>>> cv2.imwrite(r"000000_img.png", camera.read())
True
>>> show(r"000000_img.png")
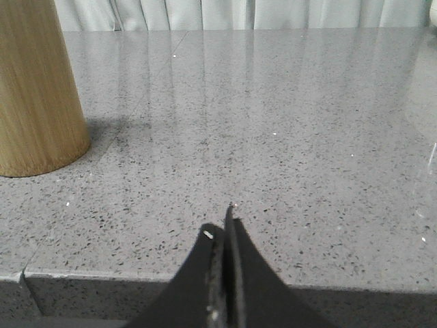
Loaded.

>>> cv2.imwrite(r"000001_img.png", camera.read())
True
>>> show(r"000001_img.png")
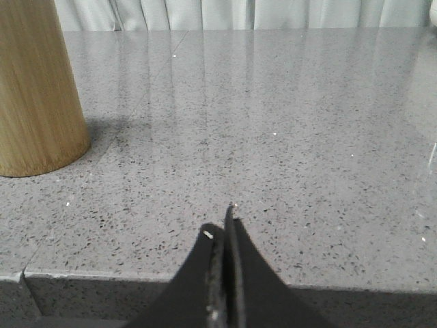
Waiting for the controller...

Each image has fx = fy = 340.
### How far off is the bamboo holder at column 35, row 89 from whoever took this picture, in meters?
approximately 0.235 m

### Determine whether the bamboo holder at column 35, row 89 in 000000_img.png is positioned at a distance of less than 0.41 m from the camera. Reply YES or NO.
YES

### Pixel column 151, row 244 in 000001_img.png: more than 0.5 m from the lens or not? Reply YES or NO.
NO

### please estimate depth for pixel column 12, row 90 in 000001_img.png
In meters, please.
approximately 0.227 m

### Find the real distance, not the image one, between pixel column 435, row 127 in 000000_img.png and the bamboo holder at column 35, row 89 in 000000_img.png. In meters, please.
approximately 0.340 m

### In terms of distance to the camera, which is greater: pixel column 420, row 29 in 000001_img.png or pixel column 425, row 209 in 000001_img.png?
pixel column 420, row 29 in 000001_img.png

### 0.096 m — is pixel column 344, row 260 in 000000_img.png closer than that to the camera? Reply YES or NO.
NO

